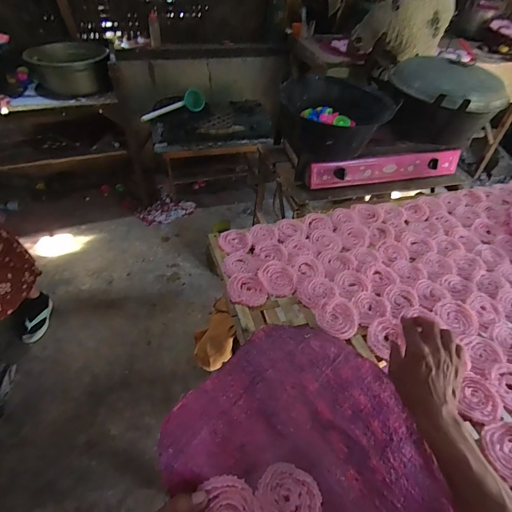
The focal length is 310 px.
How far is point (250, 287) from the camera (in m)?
0.593
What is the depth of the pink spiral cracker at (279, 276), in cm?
63.0
